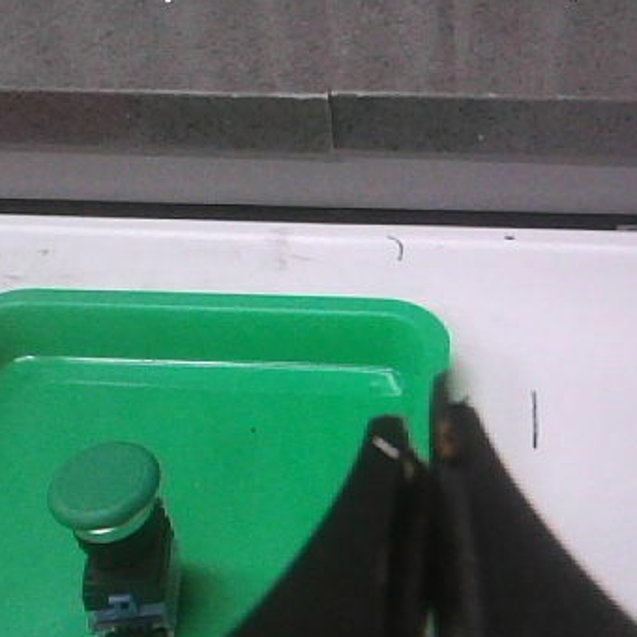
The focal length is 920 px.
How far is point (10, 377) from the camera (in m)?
0.480
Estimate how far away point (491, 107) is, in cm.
53.6
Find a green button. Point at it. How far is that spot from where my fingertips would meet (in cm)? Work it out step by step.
Where the fingertips would meet: pixel (431, 484), depth ≈ 11.7 cm
Green button: pixel (107, 486), depth ≈ 31.9 cm
Ahead = object depth - fingertip depth = 31.9 - 11.7 = 20.2 cm
Right of the fingertips ≈ -10.6 cm
Down from the fingertips ≈ 5.6 cm
Total distance = sqrt(ahead^2 + right^2 + down^2) = sqrt(20.2^2 + (-10.6)^2 + 5.6^2) = 23.5 cm
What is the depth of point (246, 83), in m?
0.557
